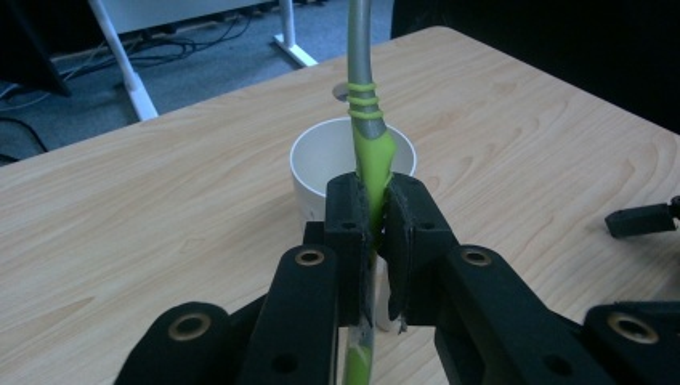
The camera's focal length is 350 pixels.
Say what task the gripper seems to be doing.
Moving a toothbrush to or from a cup

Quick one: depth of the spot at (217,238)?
280 millimeters

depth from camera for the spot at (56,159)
340 millimeters

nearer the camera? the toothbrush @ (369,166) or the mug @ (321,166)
The toothbrush

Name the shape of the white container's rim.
Round, like a ring

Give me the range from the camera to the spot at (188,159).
342 millimeters

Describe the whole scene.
A black gripper holds a slim green and grey object upright over a light wooden table, with a white cup just behind it. Part of another black object shows at the right edge. In the background are a blue-grey carpet, white furniture legs and some dark cables.

